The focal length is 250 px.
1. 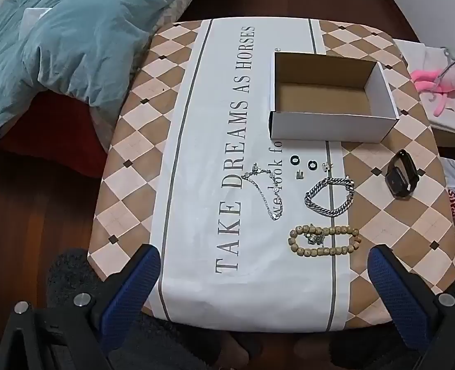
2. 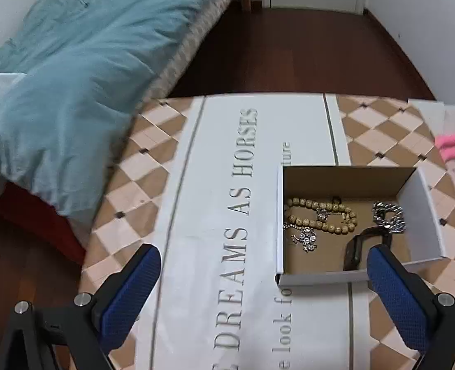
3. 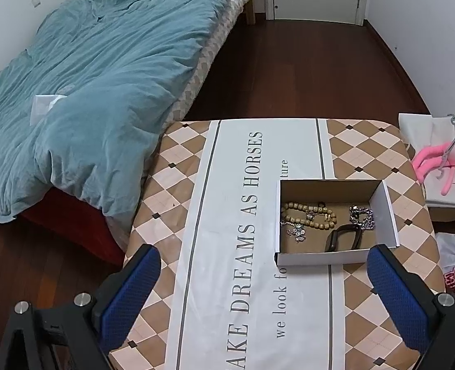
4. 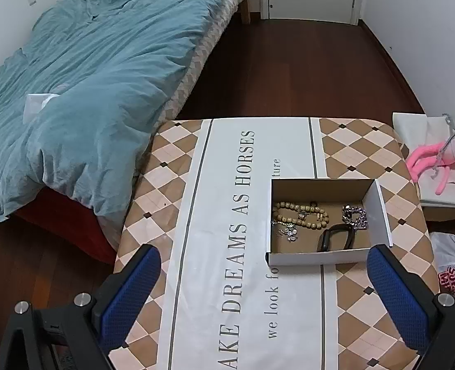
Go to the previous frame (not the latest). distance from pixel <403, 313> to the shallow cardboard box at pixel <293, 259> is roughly 28.4 centimetres
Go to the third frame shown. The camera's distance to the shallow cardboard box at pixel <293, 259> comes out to 34.2 centimetres.
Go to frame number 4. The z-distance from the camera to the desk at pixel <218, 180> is 48.4 centimetres.
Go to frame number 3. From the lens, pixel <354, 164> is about 46.3 centimetres away.
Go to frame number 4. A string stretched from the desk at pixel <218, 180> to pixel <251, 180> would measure 6.1 centimetres.
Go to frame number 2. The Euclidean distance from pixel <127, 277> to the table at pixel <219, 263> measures 21.5 centimetres.
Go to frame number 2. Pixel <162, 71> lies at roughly 55.0 centimetres from the camera.
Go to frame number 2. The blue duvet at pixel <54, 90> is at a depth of 31.3 centimetres.
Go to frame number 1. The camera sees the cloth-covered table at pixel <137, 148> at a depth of 39.0 centimetres.
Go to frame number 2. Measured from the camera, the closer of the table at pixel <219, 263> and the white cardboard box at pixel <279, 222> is the white cardboard box.
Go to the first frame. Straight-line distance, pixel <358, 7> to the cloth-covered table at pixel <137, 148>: 160.9 centimetres.
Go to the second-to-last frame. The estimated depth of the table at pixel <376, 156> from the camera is 46.4 centimetres.
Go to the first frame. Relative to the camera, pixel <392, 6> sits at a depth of 108.9 centimetres.
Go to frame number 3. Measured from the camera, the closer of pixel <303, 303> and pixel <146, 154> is pixel <303, 303>.
